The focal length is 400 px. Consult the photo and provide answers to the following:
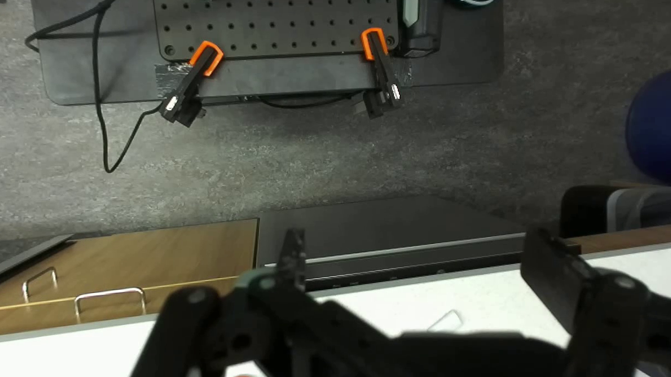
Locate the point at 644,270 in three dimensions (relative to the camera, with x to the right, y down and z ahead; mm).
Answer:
(536, 142, 703)

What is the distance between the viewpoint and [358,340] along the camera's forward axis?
0.281 feet

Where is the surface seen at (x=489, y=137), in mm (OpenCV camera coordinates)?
(629, -208, 1653)

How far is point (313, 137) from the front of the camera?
5.097ft

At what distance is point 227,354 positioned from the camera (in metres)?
0.113

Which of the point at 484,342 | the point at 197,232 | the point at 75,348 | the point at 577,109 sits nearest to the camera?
the point at 484,342

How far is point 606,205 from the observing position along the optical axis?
1.469m

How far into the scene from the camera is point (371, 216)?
3.887 ft

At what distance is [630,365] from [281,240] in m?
0.915

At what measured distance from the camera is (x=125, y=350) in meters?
0.579

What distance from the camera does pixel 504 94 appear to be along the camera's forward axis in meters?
1.641

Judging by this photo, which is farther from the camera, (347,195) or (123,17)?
(347,195)

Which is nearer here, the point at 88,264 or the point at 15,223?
the point at 88,264

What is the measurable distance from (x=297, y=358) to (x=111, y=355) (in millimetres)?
607

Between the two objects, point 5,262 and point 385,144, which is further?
point 385,144

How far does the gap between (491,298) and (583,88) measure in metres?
1.417

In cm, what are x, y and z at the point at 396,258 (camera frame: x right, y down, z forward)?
(11.4, 13.2, 75.6)

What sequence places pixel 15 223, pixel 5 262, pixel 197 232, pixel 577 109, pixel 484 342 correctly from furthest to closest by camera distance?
pixel 577 109, pixel 15 223, pixel 197 232, pixel 5 262, pixel 484 342

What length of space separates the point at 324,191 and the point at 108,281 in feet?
2.850

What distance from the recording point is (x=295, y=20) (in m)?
0.581

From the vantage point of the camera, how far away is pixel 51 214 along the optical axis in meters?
1.455

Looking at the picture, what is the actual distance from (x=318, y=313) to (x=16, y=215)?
1.766 m

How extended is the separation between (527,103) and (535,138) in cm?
15.0
